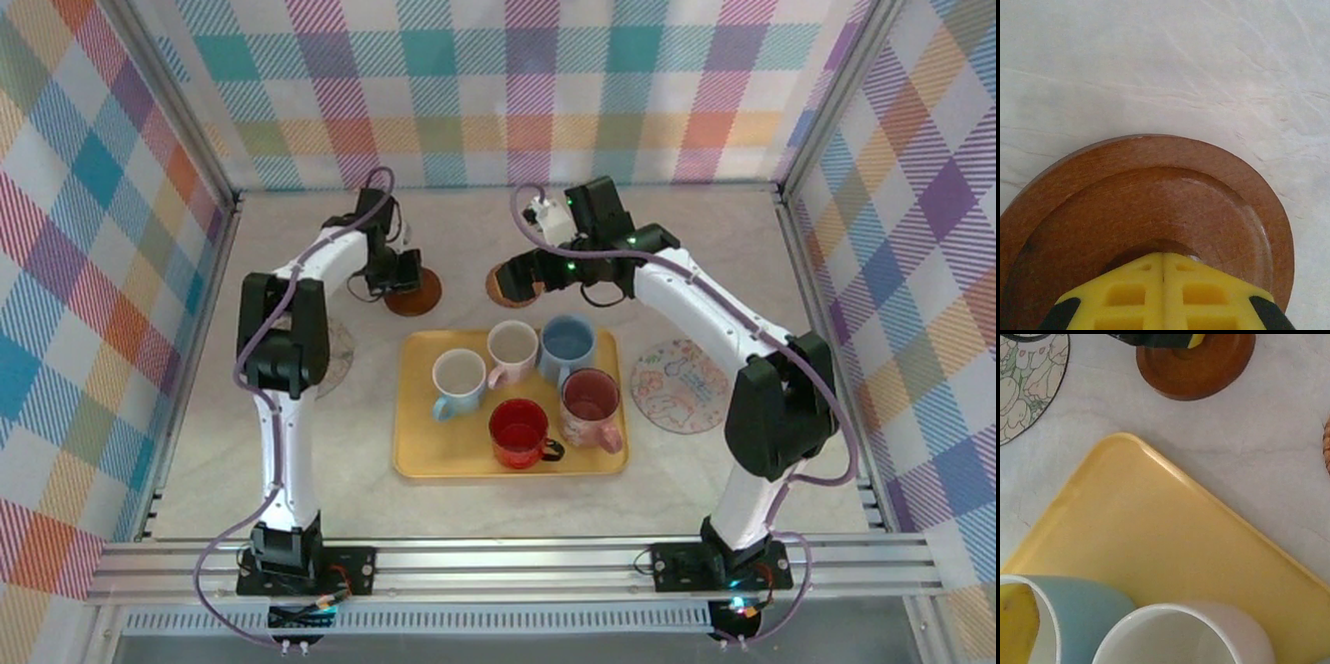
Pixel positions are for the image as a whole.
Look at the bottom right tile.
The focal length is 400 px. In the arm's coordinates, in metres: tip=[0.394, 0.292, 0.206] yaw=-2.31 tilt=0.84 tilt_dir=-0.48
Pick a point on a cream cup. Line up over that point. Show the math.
Cream cup: at (1179, 655)
Where the gripper would land: (1307, 598)
Gap right in the picture ≈ -0.082 m
Gap up in the picture ≈ -0.034 m
Picture right, in the arm's axes = (cos(yaw), sin(yaw)) = (cos(-2.31), sin(-2.31)) = (-0.674, -0.739)
Picture up, in the arm's axes = (-sin(yaw), cos(yaw)) = (0.739, -0.674)
Move = gap right × picture right + gap up × picture up = -0.082 × (-0.674, -0.739) + (-0.034) × (0.739, -0.674) = (0.030, 0.084) m
Target = tip + move = (0.394, 0.292) + (0.030, 0.084) = (0.424, 0.376) m
Length of the move = √(0.030² + 0.084²) = 0.089 m
Already lined up (within 0.02 m)? 0.089 ≥ 0.02, so no
